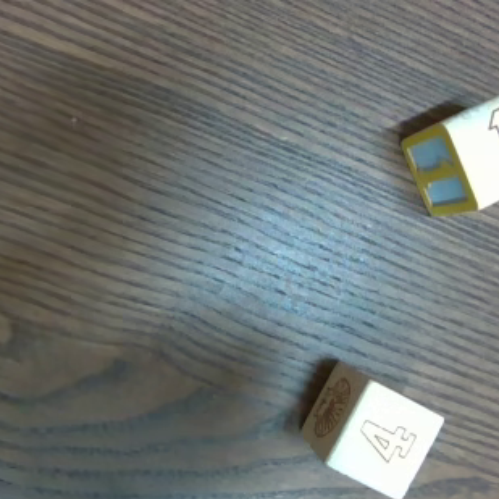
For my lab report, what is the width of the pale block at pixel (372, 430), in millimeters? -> I'd estimate 38mm.
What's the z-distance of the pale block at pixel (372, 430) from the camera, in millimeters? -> Maybe 163mm.
